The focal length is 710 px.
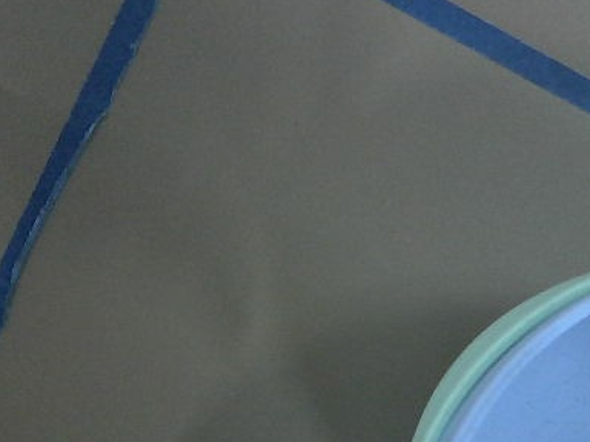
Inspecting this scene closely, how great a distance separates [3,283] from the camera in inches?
8.96

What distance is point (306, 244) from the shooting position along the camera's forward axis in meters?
0.229

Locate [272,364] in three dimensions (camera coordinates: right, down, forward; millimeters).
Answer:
(-7, 46, 230)

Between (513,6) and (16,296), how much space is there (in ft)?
0.593

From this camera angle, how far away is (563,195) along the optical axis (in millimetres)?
229

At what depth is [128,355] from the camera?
22.9cm

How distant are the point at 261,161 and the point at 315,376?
2.81 inches

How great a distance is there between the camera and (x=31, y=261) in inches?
8.97

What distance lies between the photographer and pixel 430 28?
0.227 metres

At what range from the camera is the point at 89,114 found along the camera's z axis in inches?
8.90

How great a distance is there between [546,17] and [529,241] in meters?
0.072

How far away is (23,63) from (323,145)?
0.304ft

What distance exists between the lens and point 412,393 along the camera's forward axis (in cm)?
23.1

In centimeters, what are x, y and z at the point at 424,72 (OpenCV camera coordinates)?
(4.1, -4.7, 22.7)

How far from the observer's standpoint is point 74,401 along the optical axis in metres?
0.229

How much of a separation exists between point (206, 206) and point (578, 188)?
121mm

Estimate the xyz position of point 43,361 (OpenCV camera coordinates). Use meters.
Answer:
(-0.078, 0.044, 0.229)

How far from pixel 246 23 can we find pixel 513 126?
90 mm
